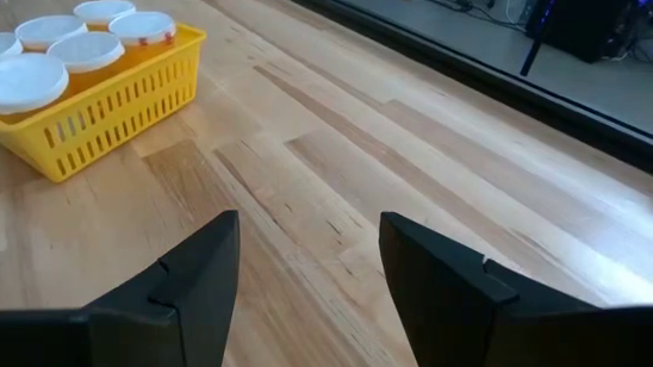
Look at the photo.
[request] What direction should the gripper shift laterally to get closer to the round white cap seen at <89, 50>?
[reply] Left
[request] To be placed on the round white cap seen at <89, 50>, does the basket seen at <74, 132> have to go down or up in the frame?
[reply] Up
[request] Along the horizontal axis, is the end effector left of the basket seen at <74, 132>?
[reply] No
